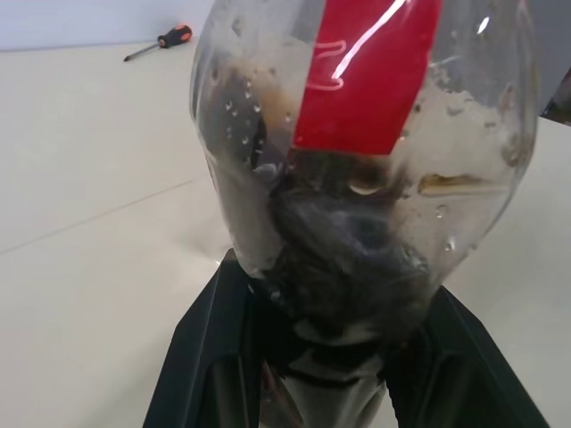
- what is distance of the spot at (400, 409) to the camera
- Roughly 6.9 cm.
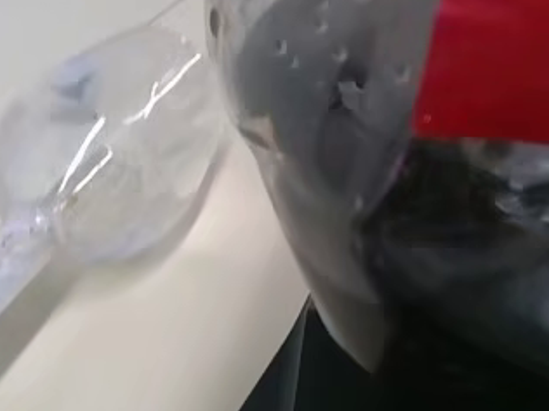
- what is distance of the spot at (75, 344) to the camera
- Roughly 23.9 cm.
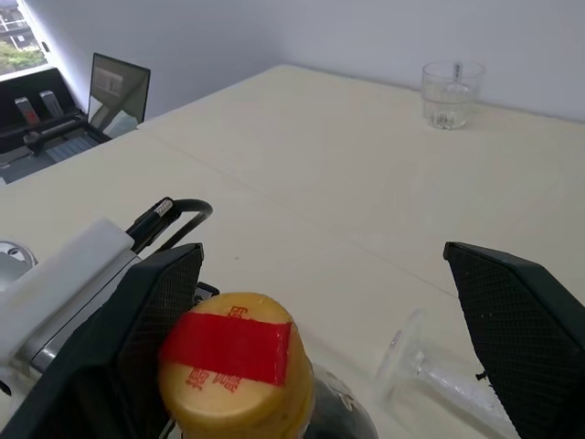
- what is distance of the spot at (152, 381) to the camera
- Roughly 6.8 cm.
